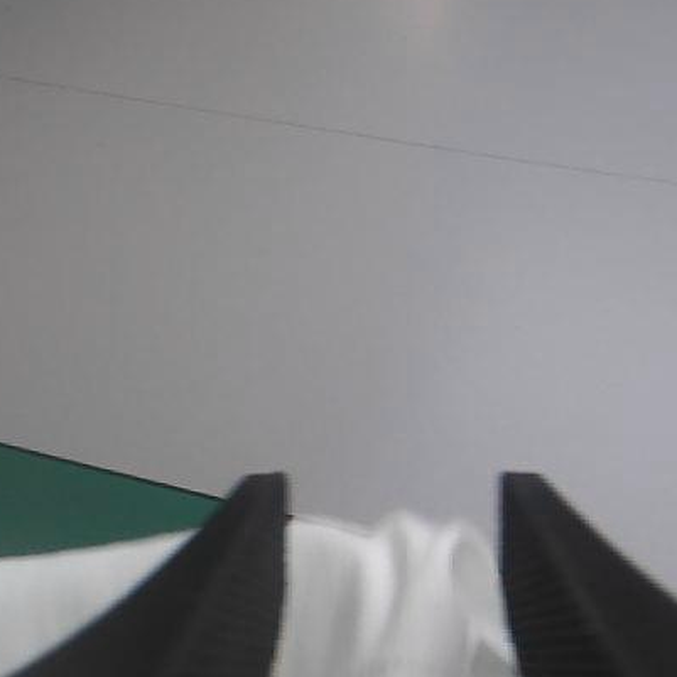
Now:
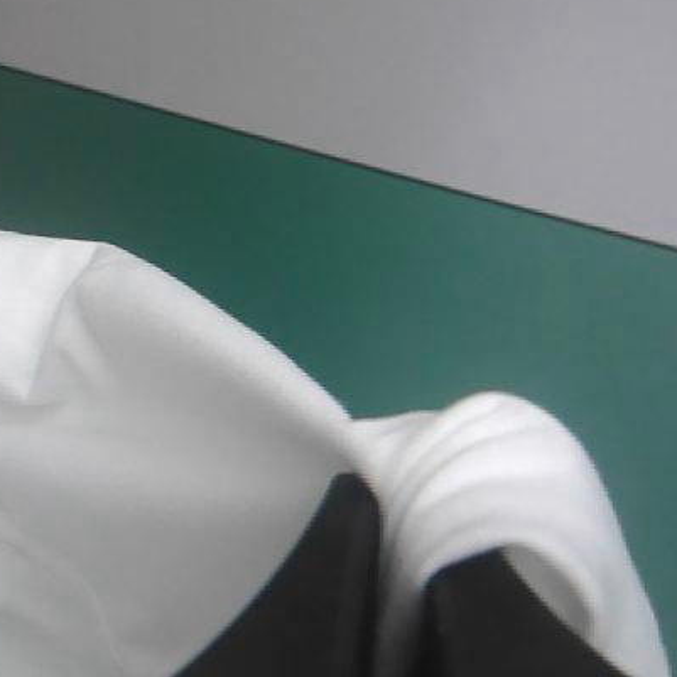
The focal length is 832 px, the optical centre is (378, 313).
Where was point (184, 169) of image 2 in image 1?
[112, 519]
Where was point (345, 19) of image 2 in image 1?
[275, 366]
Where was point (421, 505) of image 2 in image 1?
moved
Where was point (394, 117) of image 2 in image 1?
[316, 458]
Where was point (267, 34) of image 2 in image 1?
[203, 383]
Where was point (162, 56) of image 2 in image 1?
[103, 407]
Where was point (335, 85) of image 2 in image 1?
[262, 429]
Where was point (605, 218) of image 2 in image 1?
hidden
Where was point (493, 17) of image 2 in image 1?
[409, 361]
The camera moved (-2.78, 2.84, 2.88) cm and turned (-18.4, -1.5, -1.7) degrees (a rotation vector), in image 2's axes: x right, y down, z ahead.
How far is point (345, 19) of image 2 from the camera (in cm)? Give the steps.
Match in image 1: (275, 366)
Lens distortion: small
Without the rotation = (275, 366) rotated by (18.4, 1.5, 1.7) degrees = (297, 91)
Shift in y = 91 − 19 = 72 px
Pixels from centre = 91 − 313 = -222 px
Depth = (focal length × move down − pixels from centre × move ahead) ÷ shift = (832 × 2.84 − (-222) × 2.88) ÷ 72 = (2362.88 − (-639.36)) ÷ 72 = 3002.24 ÷ 72 = 41.7 cm
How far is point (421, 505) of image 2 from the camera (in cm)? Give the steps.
Match in image 1: it moved, so can't triangulate
Estimated depth ≈ 10.5 cm
